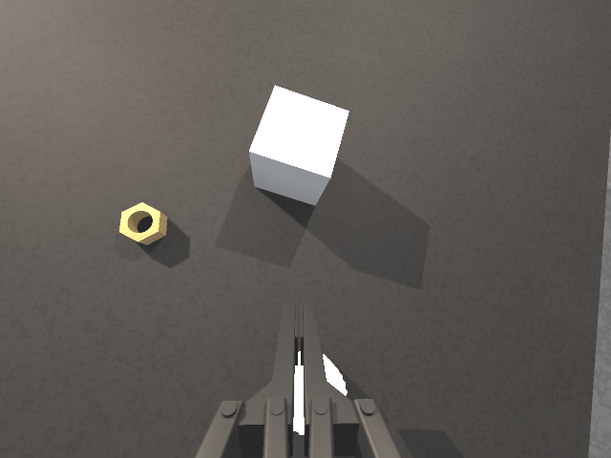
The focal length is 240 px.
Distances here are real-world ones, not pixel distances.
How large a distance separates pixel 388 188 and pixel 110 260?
0.234 meters

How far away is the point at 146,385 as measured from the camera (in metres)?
0.163

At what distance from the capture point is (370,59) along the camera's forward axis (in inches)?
10.27

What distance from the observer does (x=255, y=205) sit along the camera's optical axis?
204mm

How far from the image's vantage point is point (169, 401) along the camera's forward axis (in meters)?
0.163

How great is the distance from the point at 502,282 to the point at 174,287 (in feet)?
0.914

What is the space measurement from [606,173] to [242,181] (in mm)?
394

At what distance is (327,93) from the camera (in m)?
0.242

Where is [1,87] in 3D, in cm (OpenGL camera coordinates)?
(-24.8, 11.6, -19.8)

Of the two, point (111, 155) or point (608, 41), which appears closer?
point (111, 155)

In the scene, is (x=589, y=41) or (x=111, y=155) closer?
(x=111, y=155)

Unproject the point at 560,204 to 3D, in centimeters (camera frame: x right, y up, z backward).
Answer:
(26.3, 2.5, -25.0)

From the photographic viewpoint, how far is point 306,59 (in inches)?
9.79

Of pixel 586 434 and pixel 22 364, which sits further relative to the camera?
pixel 586 434

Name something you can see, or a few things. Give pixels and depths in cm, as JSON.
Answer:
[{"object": "cube", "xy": [296, 145], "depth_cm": 16.1}, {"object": "nut", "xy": [136, 217], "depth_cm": 18.1}]

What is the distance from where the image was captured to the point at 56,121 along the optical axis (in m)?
0.197

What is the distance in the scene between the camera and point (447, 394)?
0.189m

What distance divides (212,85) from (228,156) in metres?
0.074
